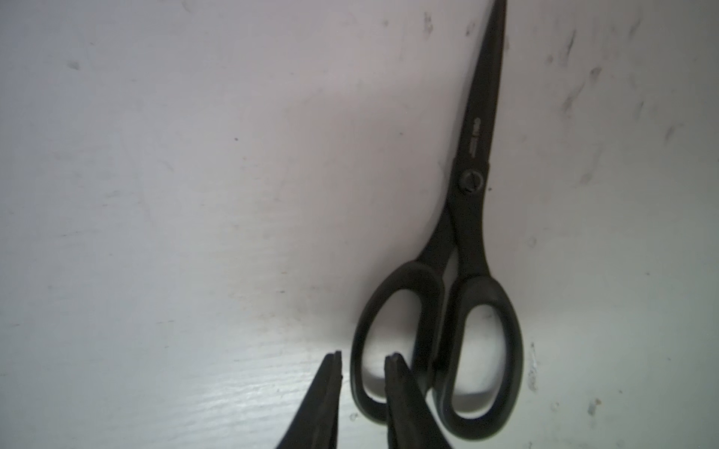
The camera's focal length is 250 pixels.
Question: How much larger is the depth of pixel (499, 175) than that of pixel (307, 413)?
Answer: 4.0 centimetres, approximately.

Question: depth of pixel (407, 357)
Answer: Its depth is about 11.2 centimetres.

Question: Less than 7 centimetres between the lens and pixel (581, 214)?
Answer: No.

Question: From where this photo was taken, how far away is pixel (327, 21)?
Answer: It's 10.3 centimetres away.

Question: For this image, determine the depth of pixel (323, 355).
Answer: It's 11.3 centimetres away.

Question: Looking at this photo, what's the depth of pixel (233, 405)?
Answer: It's 11.4 centimetres away.

